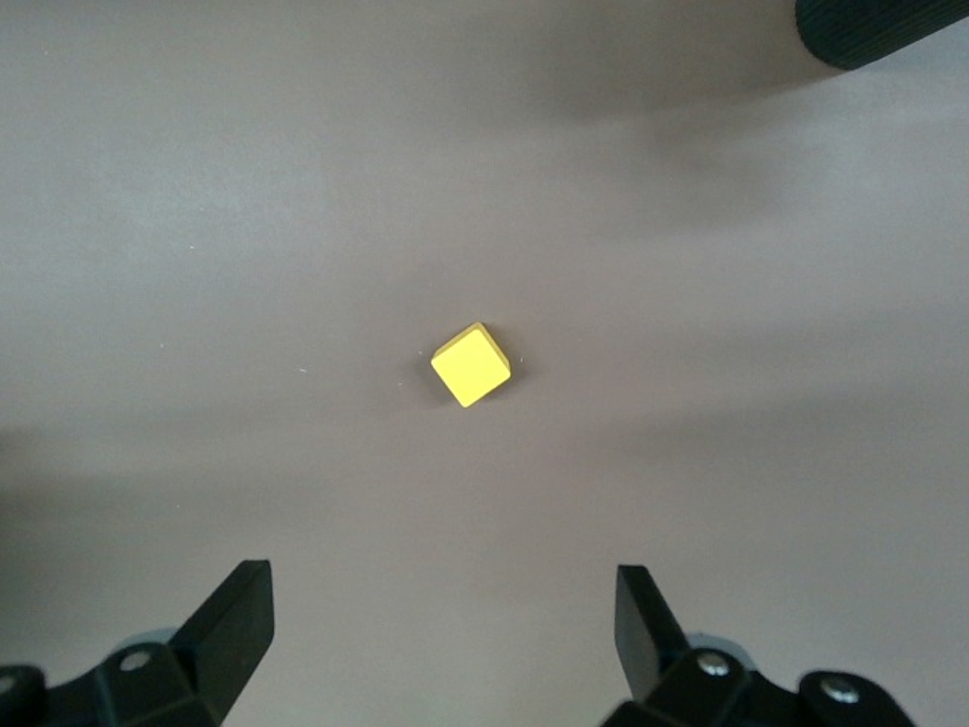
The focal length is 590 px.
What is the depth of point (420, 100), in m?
0.493
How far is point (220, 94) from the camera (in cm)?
49.4
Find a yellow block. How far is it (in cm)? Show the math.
Pixel: (473, 367)
Edge pixels: (453, 339), (490, 391)
Size in pixels = sqrt((490 - 453)^2 + (391 - 339)^2) = 64 px
Physical size: about 5.2 cm
Depth = focal length * physical size / size in pixels = 590 * 5.2 / 64 = 47.9 cm
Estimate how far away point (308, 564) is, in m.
0.578
